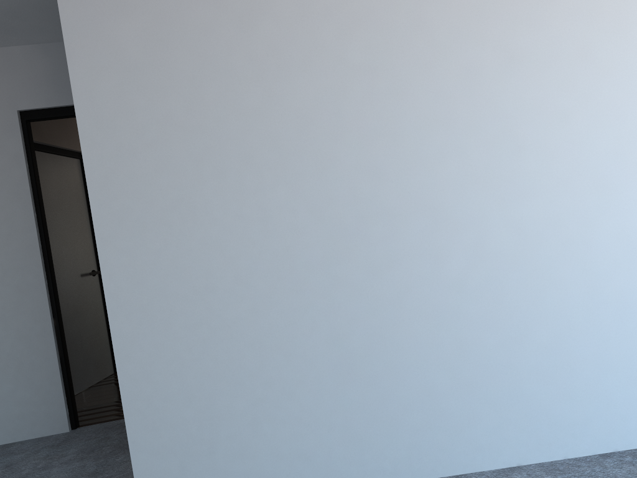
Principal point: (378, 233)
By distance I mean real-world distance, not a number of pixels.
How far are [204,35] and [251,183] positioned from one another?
2.01ft

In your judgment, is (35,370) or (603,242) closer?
(603,242)

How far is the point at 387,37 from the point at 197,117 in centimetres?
82

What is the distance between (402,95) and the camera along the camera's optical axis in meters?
2.17

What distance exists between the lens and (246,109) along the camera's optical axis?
2.17 meters

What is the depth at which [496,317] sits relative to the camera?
2.19 metres

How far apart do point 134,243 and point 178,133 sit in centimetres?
47

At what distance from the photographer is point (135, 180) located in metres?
2.18

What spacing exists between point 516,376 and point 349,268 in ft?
2.62

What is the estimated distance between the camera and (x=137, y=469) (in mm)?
2203

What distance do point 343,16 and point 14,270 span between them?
2.78 metres

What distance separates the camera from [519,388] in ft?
7.22

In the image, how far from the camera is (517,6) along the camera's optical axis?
7.10 feet

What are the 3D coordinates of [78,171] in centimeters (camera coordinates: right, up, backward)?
(-277, 57, -504)

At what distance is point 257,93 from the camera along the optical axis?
7.12ft

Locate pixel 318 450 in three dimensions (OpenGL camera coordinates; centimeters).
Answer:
(-24, -88, -220)

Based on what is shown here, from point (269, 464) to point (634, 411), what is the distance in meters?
1.49

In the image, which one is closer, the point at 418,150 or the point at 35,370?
the point at 418,150

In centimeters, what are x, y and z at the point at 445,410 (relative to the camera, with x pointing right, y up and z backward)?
(27, -71, -220)

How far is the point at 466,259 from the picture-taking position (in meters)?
2.19
